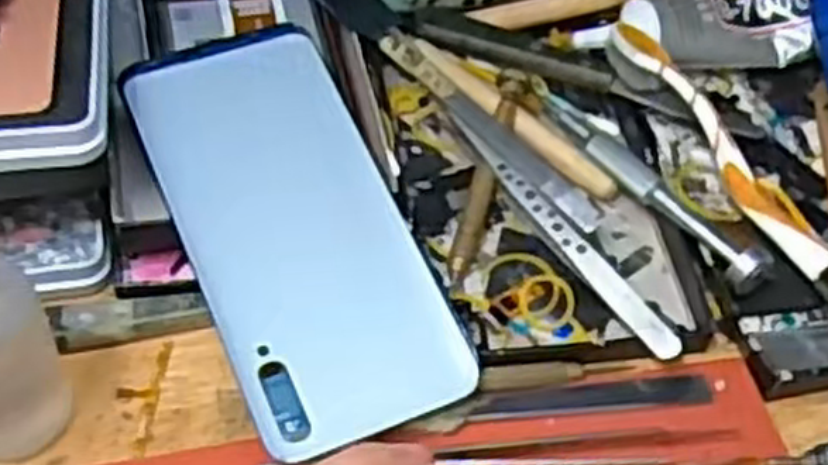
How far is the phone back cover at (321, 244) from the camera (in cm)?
37.7
